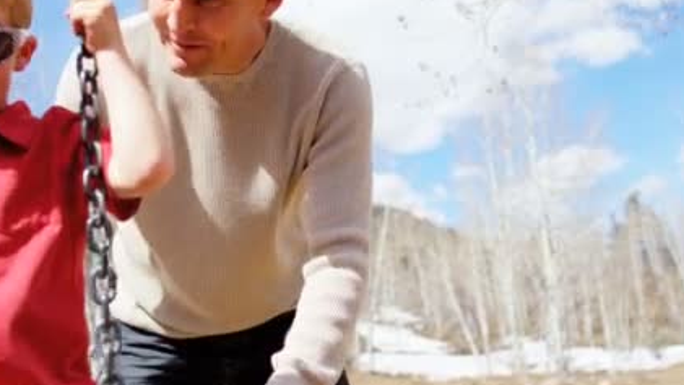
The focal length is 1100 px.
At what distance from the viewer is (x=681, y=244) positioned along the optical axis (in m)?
50.5

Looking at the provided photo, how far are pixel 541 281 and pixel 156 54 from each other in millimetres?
30430

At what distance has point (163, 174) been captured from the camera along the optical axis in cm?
131

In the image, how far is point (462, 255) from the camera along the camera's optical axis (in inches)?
1731

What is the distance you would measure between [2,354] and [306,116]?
688mm

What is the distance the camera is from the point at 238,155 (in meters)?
1.81

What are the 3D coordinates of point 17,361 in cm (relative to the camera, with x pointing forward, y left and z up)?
(126, 37, -19)

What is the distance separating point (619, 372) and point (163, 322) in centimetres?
2875

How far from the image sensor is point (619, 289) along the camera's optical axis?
42.5 meters

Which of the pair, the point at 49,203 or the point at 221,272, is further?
the point at 221,272

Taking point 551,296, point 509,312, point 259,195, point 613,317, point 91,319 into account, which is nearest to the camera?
point 91,319

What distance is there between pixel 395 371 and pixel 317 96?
1234 inches

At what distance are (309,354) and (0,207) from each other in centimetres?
43

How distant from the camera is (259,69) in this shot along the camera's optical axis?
71.3 inches

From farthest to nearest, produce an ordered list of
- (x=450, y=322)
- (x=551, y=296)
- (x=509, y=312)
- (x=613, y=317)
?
(x=450, y=322) → (x=613, y=317) → (x=509, y=312) → (x=551, y=296)

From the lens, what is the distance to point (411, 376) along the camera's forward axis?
102 ft

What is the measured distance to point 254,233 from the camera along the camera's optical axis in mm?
1823

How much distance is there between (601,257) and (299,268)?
41.8 metres

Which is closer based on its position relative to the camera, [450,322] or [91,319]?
[91,319]

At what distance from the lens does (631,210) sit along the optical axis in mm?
52533

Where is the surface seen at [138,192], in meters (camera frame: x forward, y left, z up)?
(1.32, 0.24, 0.00)

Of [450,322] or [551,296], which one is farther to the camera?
[450,322]

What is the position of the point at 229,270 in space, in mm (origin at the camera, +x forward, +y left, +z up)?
(1835, 186, -130)
